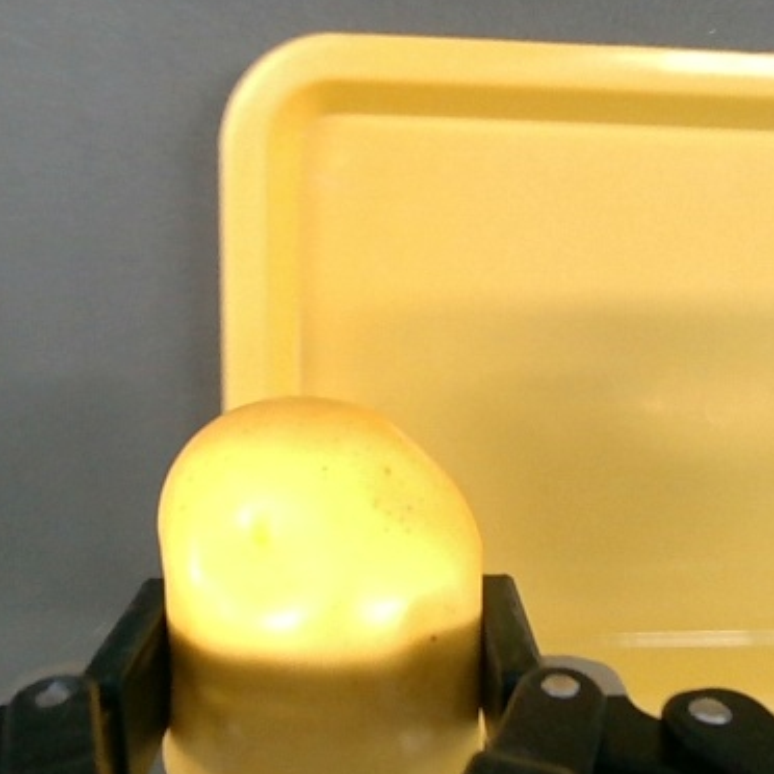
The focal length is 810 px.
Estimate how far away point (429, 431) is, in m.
0.32
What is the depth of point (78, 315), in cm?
30.7
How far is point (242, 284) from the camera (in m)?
0.28
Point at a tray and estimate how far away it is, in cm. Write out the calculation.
Pixel: (700, 306)
Edge pixels: (617, 668), (645, 49)
Apparent size = √((645 - 617)² + (668 - 49)²) = 620 px
Real size ≈ 24.7 cm
Distance from the camera = focal length · real size / apparent size = 810 · 24.7 / 620 = 32.3 cm
